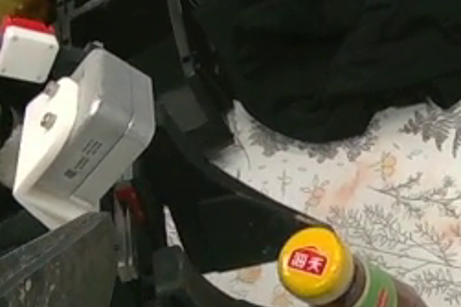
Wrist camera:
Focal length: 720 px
> For someone behind the camera facing the same way, is the yellow cap at column 313, row 258 on their left-hand side?
no
> With the camera turning rightward, would whatever is at the centre of the current view leave the shot earlier or later than the yellow cap at column 313, row 258?
earlier
